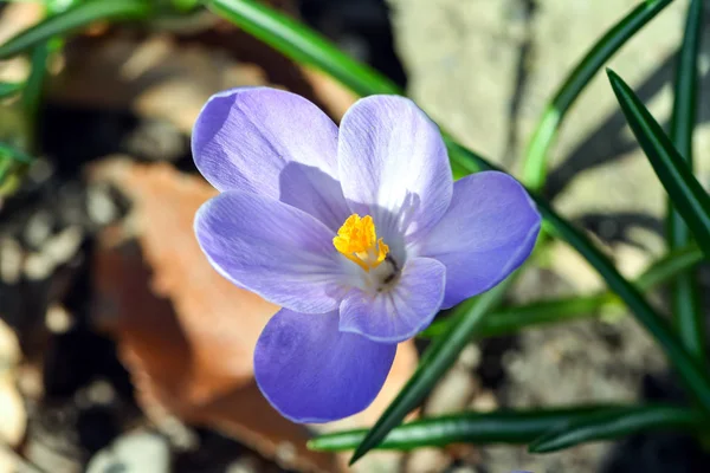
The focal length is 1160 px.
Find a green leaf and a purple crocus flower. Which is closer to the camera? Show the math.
Green leaf: at (485, 427), depth ≈ 21.5 cm
Purple crocus flower: at (346, 237), depth ≈ 18.8 cm
Comparison: 18.8 < 21.5
Closer to the camera: purple crocus flower
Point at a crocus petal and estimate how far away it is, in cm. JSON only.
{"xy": [271, 149], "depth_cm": 18.6}
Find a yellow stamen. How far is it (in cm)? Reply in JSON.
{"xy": [361, 243], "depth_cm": 18.9}
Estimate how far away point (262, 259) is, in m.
0.18
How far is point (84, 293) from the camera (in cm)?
28.8
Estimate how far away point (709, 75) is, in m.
0.23
